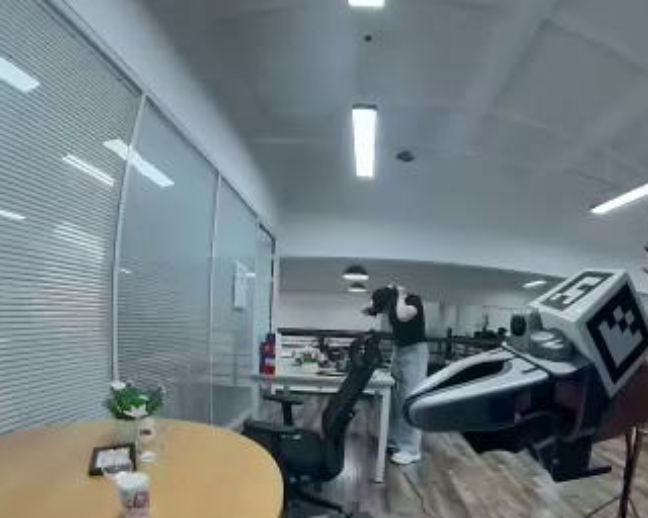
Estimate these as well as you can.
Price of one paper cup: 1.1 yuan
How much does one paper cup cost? One paper cup costs 1.1 yuan.
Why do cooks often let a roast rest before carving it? Resting lets the juices settle back through the meat, so less runs out when it's cut.
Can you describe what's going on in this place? This looks like an office with glass partitions along the left, wooden-look flooring and bright ceiling lights. A person in a black top and light trousers stands by a white desk with their hands raised near their head. In the foreground there's a round table with flowers and a cup on it, and part of a gripper on the right.
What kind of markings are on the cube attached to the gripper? The cube has black and white square patterns that look like visual tracking markers.
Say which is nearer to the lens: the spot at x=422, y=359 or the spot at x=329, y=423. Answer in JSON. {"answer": "spot at x=329, y=423"}
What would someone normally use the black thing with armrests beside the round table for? It's an office chair, normally used for sitting at a desk or table.
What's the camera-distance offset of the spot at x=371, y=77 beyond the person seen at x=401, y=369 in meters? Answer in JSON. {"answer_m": 0.49}
